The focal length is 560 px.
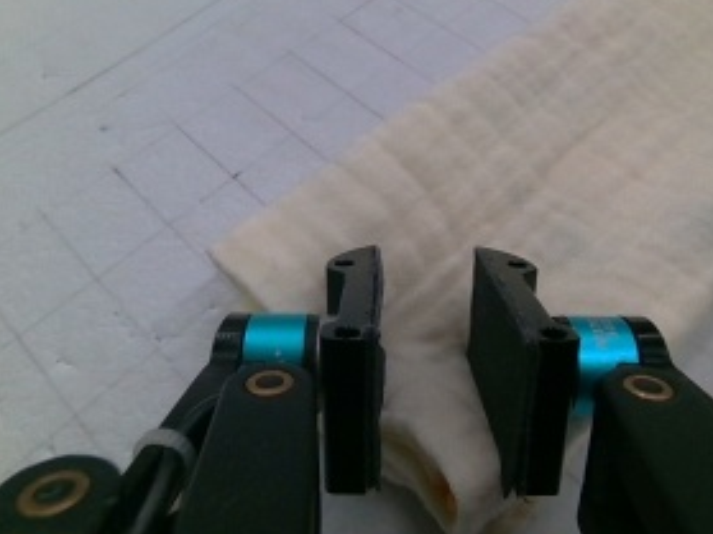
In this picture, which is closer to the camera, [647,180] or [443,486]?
[443,486]

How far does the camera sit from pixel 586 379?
7.4 centimetres

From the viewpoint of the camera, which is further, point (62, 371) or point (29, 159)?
point (29, 159)

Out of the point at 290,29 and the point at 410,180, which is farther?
the point at 290,29

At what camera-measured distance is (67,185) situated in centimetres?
13.9

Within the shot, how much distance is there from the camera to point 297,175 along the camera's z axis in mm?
139

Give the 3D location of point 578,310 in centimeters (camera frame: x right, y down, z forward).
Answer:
(4.1, 0.8, 10.1)

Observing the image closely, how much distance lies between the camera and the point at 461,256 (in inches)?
4.39

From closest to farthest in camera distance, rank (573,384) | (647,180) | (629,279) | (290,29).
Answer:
(573,384), (629,279), (647,180), (290,29)

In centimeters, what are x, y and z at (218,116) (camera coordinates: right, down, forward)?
(-3.7, -4.0, 14.9)

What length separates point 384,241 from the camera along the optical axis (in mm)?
113

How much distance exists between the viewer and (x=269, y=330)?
8.1 centimetres

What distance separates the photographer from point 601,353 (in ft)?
0.247

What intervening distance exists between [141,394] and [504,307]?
0.245 ft

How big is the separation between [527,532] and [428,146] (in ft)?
0.270

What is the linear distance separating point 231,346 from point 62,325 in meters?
0.060

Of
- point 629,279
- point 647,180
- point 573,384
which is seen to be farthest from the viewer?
point 647,180

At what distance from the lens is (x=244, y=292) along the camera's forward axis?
107 millimetres

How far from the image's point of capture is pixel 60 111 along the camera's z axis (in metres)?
0.151

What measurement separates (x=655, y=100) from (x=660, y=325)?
72mm

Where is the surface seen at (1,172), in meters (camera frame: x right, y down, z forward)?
(-0.089, -0.024, 0.141)

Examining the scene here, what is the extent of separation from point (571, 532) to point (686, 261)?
6.6 cm

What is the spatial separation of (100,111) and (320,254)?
3.30 inches
